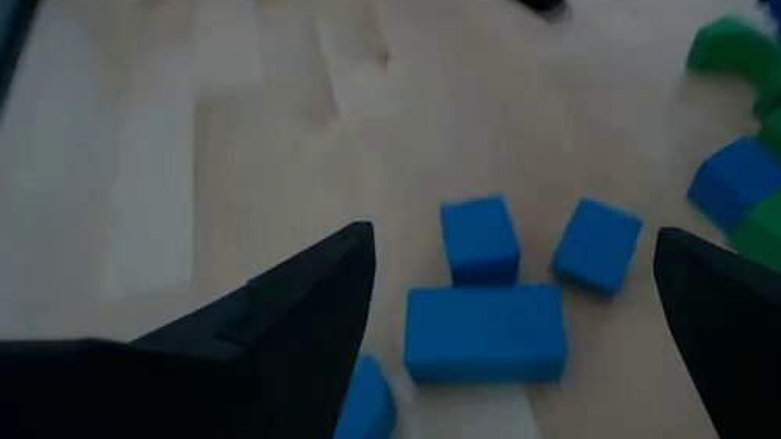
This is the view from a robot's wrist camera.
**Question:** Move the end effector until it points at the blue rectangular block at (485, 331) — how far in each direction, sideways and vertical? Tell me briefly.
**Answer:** 0.4 centimeters to the left and 7.1 centimeters down, roughly.

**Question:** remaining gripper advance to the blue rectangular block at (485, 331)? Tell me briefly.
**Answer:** 5.9 centimeters or so.

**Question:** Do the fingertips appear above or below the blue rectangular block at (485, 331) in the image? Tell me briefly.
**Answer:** The fingertips appear above the blue rectangular block at (485, 331) in the image.

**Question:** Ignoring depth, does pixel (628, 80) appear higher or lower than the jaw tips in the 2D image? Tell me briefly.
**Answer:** Pixel (628, 80) is higher in the 2D image.

